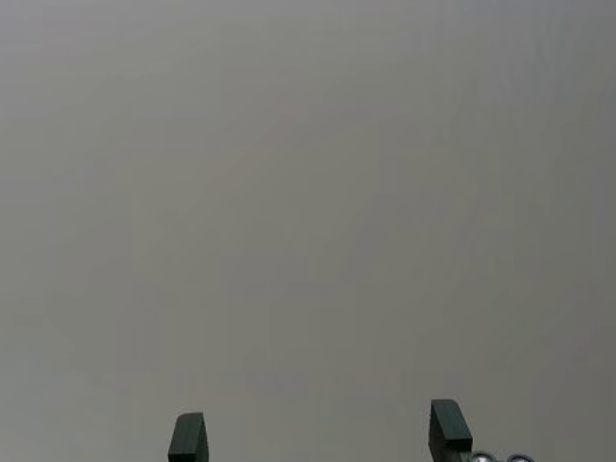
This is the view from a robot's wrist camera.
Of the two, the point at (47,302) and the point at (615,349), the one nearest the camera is the point at (615,349).
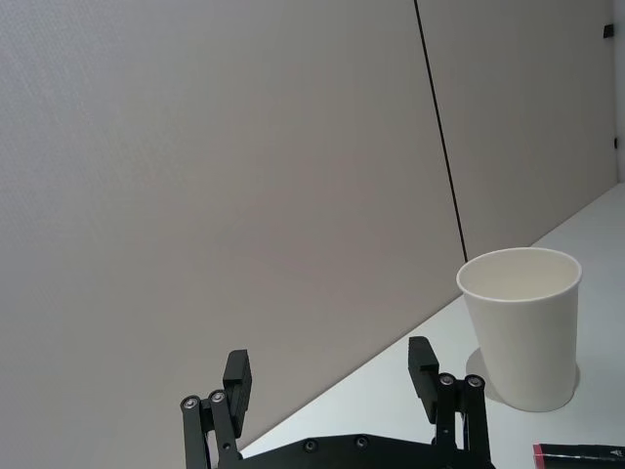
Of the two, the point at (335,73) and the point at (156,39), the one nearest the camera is the point at (156,39).
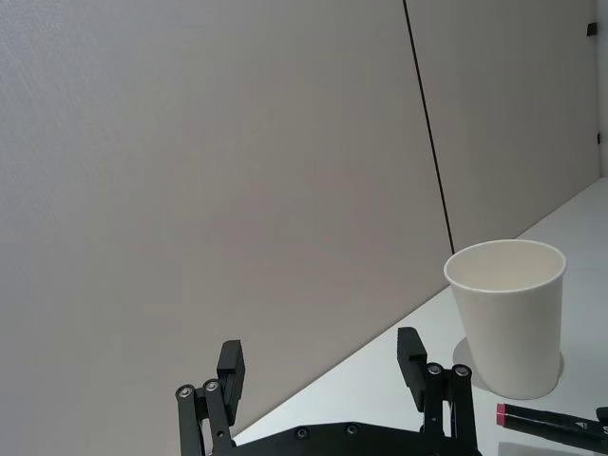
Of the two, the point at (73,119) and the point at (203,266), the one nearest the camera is the point at (73,119).
